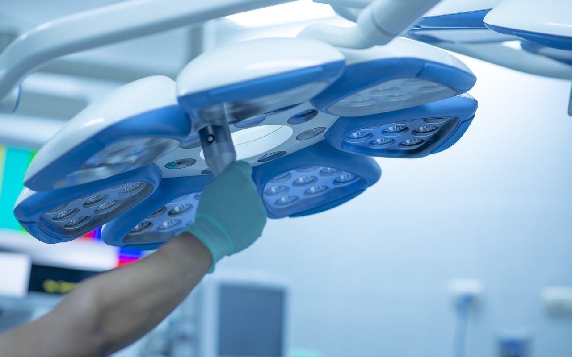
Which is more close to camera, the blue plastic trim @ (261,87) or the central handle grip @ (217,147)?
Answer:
Looks like the blue plastic trim.
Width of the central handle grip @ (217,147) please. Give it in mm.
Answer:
Something like 46 mm.
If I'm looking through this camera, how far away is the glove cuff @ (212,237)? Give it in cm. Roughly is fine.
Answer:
The glove cuff @ (212,237) sits about 121 cm away.
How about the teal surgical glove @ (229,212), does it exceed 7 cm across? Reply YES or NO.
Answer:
YES
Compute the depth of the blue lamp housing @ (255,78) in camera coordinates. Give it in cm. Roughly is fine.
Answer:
It's roughly 100 cm from the lens.
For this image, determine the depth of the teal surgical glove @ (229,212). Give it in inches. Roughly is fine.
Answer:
49 in, roughly.
